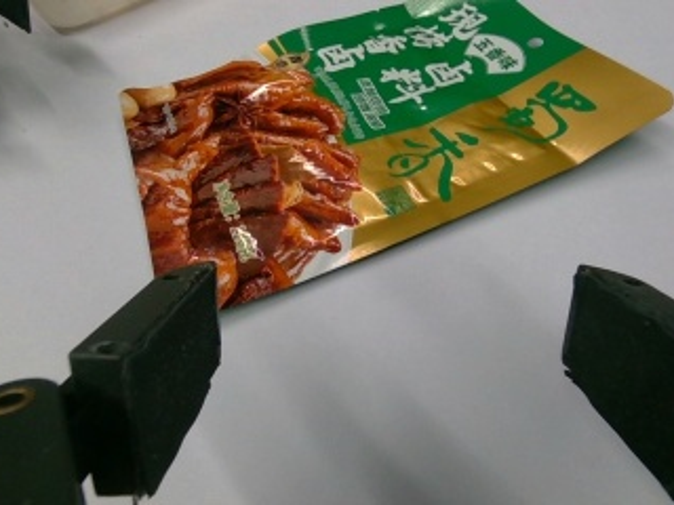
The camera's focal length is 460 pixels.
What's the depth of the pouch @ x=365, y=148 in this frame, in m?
approx. 0.207 m
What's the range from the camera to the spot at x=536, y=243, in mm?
approx. 176 mm
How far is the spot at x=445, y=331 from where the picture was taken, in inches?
approx. 6.2 in
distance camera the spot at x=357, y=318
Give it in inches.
approx. 6.5 in
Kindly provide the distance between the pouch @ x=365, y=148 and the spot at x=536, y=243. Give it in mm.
approx. 84 mm
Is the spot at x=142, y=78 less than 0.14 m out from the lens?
nope
